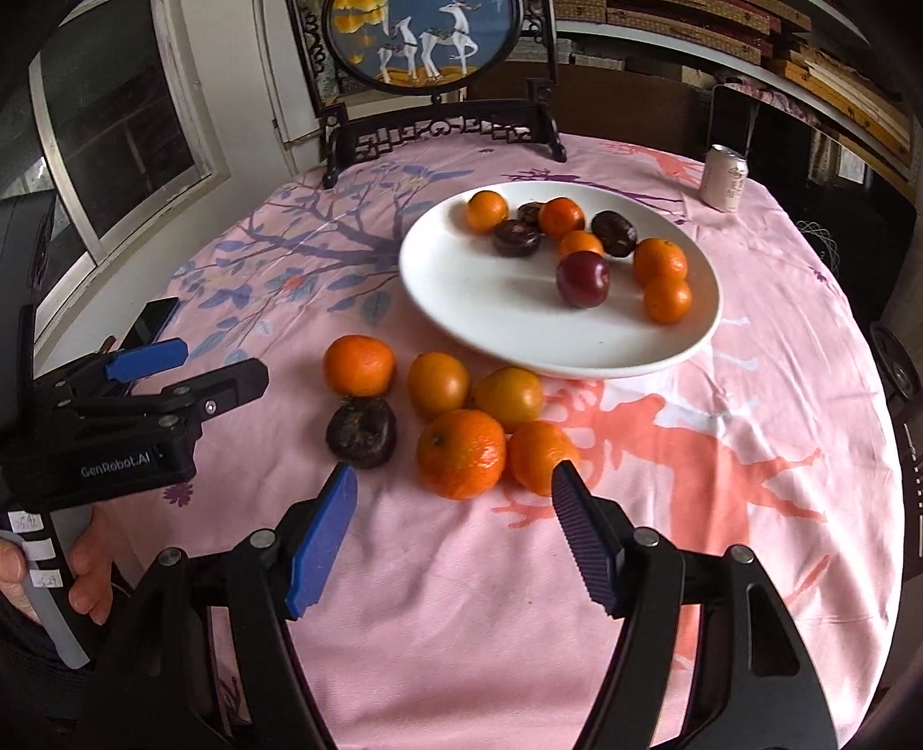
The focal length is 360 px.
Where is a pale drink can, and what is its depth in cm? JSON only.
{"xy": [725, 173], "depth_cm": 30.9}
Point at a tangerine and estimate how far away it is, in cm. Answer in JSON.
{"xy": [462, 446], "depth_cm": 15.5}
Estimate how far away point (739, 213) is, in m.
0.35
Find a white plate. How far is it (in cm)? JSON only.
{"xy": [505, 308], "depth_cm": 25.1}
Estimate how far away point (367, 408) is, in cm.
19.2
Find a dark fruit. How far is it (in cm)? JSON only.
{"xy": [363, 426], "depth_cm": 18.6}
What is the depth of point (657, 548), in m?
0.07
